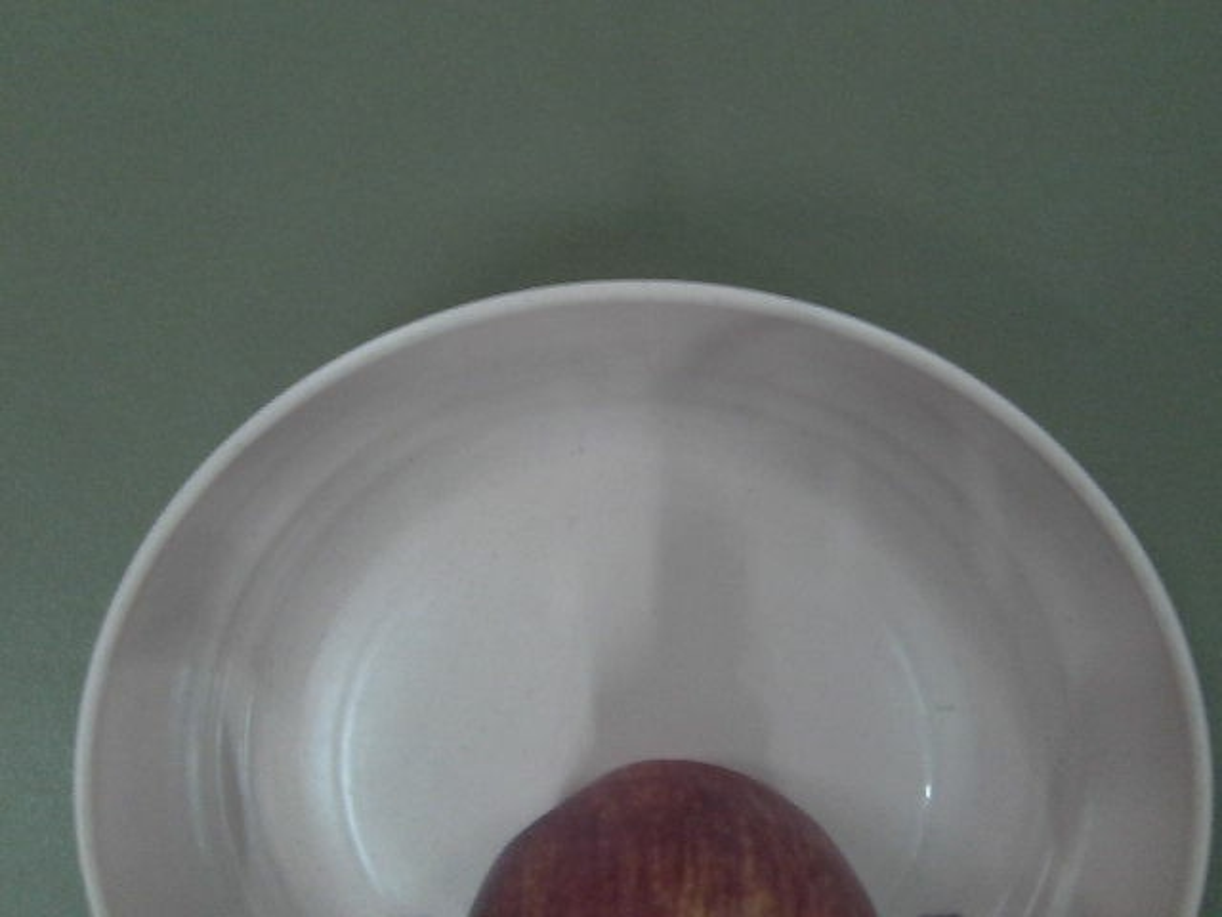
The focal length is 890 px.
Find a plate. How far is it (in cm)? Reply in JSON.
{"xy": [632, 553], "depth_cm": 16.6}
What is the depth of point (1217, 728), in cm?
17.5
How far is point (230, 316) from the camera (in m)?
0.17
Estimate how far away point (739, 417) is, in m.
0.16
